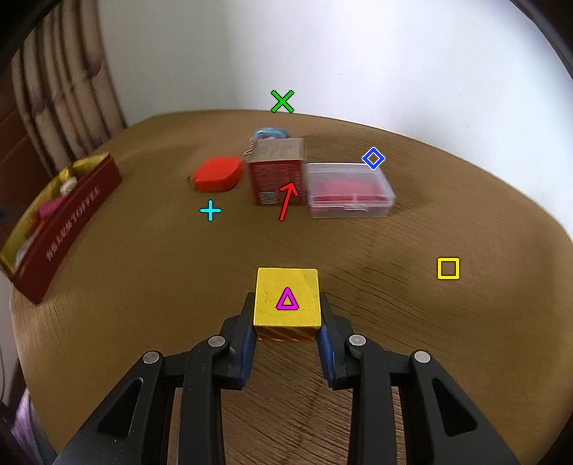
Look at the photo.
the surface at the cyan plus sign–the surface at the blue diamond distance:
18.7 centimetres
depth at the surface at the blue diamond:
23.1 centimetres
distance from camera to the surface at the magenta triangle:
9.8 centimetres
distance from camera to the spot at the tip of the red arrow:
16.6 centimetres
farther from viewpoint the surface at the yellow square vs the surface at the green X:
the surface at the green X
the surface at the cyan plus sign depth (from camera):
18.1 centimetres
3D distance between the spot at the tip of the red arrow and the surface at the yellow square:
13.7 centimetres
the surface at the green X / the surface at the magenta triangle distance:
40.2 centimetres
